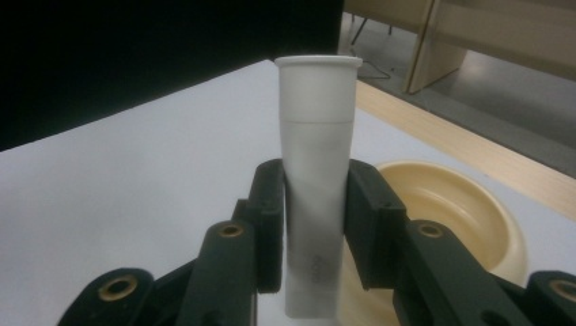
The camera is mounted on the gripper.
Depth ordering question: the spot at (371, 38) in front of the spot at (526, 88) relative to the camera?

No

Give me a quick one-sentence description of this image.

A black gripper holds a white tube-like object upright over a pale tabletop, with a cream-colored round dish behind it.

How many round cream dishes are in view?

There is one.

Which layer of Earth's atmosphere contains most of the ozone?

The stratosphere

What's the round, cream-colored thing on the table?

It looks like a shallow bowl or dish.

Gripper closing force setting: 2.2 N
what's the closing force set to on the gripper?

The closing force is set to 2.2 N.

